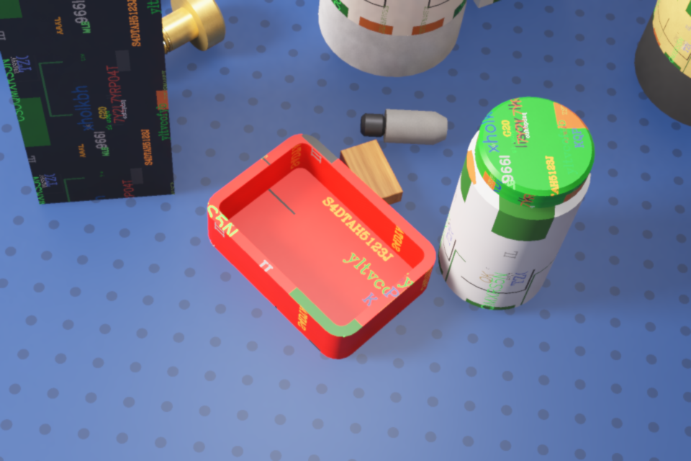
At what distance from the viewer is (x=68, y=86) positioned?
2.013ft

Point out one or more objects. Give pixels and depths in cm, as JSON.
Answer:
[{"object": "plug", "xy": [405, 127], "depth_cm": 72.8}, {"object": "tray", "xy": [319, 245], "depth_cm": 70.3}]

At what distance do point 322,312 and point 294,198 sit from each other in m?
0.089

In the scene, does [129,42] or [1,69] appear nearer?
[129,42]

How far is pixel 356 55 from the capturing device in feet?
2.487

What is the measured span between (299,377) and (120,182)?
5.74 inches

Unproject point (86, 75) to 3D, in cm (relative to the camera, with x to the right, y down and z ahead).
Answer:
(-12.4, -7.4, 60.8)

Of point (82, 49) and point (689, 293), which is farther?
point (689, 293)

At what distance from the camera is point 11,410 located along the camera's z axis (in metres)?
0.645

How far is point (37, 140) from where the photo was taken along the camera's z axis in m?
0.649

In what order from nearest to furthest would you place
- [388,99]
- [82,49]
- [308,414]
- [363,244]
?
[82,49], [308,414], [363,244], [388,99]

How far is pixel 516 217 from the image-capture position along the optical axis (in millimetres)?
603

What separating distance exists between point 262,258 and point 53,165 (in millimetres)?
121

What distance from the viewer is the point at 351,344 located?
2.172ft

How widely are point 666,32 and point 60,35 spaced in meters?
0.351

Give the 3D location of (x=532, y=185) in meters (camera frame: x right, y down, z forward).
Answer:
(0.087, -0.021, 0.588)

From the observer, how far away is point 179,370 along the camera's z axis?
2.175 ft

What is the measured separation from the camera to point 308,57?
2.524 ft
